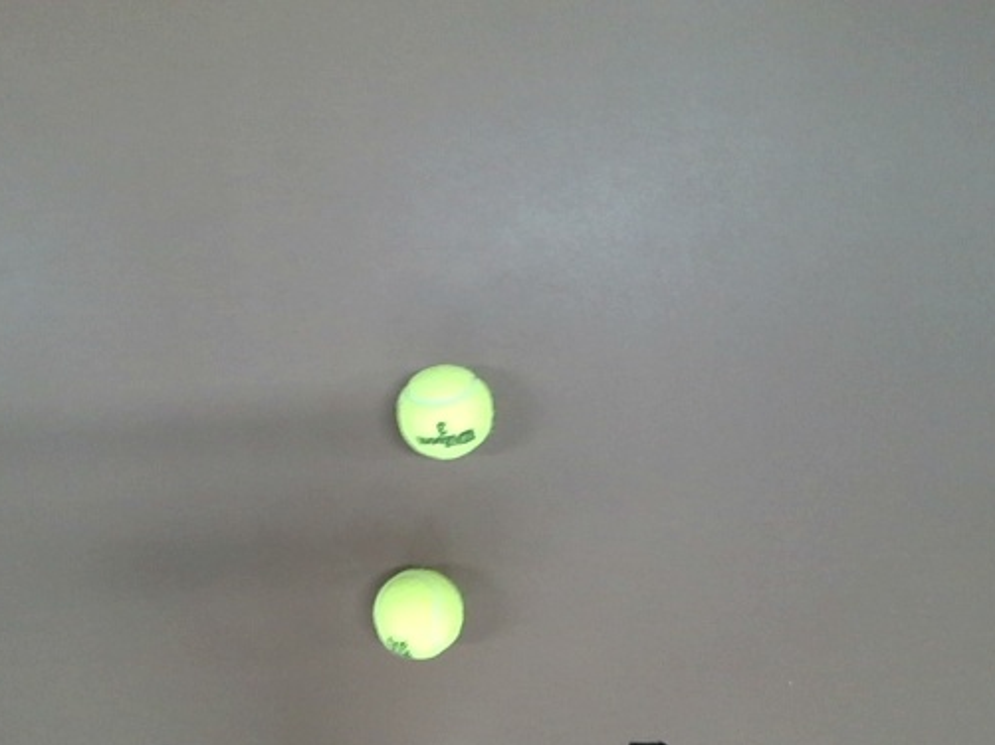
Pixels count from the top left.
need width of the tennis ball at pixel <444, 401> 6.6 centimeters
